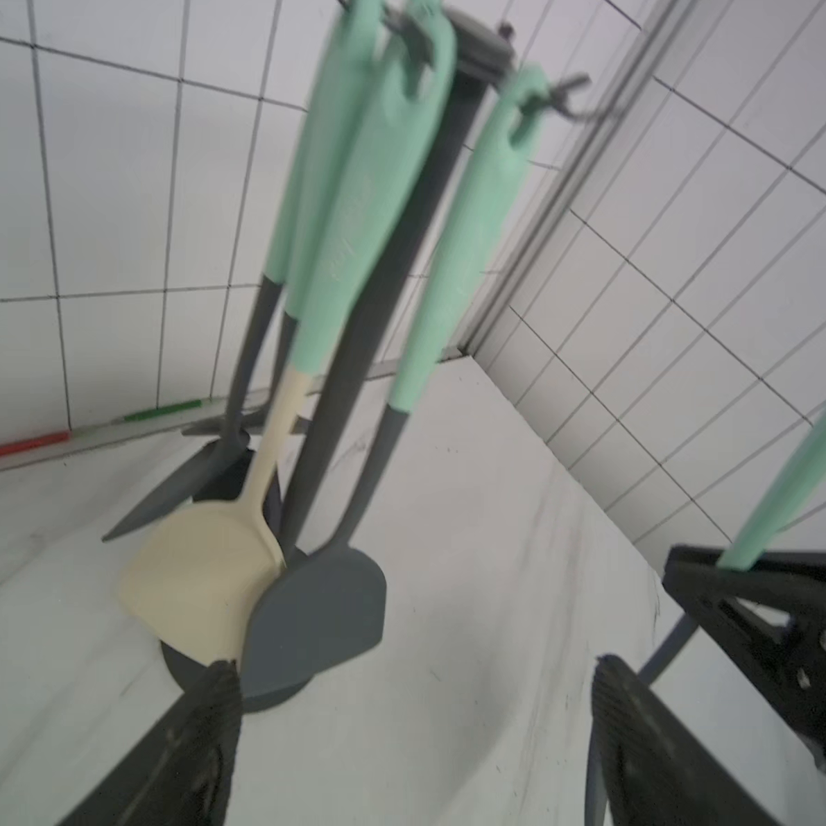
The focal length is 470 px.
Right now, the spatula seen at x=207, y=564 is 21 cm from the gripper tips.
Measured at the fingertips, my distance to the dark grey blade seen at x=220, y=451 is 22 cm.
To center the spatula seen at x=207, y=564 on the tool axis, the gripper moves 11 cm to the left and 10 cm down.
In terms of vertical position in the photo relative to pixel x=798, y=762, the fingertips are further up.
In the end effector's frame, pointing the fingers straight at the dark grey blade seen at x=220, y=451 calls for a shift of 11 cm to the left and 6 cm down.
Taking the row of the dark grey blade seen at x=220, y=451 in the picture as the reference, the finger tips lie below it.
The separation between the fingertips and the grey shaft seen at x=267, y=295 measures 16 cm.
